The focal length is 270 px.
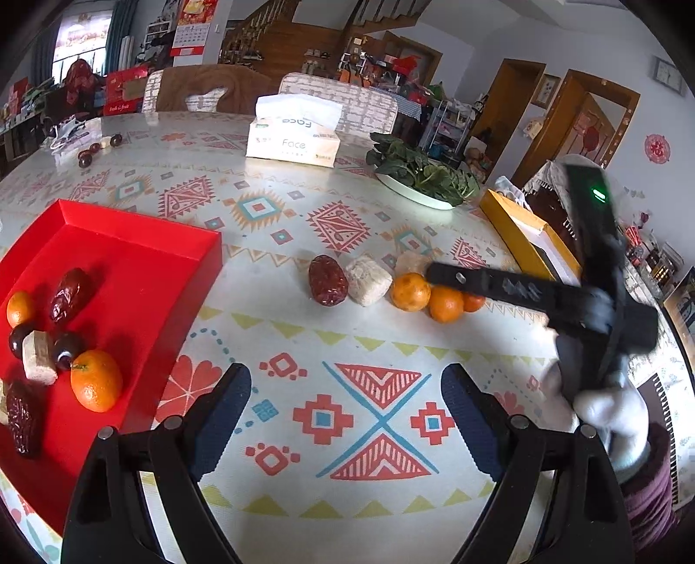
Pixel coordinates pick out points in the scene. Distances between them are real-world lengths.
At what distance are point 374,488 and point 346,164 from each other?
17.91 inches

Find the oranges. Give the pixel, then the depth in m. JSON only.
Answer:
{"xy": [445, 303], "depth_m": 0.220}

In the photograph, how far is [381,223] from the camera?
0.321 m

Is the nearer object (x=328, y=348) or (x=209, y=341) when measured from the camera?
(x=209, y=341)

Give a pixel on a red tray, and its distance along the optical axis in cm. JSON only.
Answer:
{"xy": [130, 277], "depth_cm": 16.4}

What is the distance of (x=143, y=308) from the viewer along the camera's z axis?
15.4cm

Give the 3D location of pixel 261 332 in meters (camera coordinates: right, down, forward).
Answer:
(-0.059, 0.028, 0.179)

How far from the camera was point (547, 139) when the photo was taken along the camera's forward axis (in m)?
1.751

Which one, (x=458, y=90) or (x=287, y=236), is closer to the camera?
(x=287, y=236)

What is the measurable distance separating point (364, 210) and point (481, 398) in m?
0.289

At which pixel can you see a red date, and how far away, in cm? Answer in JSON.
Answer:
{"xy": [328, 280], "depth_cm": 19.6}

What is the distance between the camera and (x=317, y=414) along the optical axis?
152 mm

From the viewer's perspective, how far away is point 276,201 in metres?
0.290

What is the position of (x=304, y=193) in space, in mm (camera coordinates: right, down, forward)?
(-54, -125, 319)

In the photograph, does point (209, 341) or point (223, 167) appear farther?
point (223, 167)

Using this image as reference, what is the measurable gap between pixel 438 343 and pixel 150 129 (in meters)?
0.661

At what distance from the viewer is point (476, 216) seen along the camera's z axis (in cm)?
45.9

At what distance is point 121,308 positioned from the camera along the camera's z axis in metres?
0.146

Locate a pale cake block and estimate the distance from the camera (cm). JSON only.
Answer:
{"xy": [368, 280], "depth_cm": 20.1}

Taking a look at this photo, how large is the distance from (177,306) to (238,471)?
101 mm

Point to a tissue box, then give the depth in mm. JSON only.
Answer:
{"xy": [295, 132], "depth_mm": 334}

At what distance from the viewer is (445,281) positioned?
0.629 ft

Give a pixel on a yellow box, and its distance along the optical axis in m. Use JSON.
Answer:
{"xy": [521, 237], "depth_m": 0.374}
